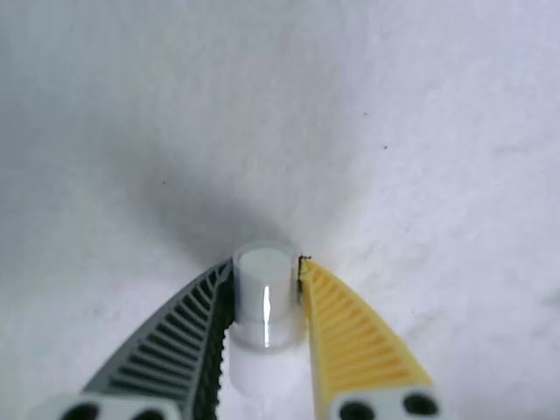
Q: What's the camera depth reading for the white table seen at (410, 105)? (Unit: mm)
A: 120 millimetres
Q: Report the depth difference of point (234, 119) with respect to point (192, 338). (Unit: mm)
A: 21 millimetres
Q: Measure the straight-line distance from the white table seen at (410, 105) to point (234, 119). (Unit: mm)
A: 53 millimetres
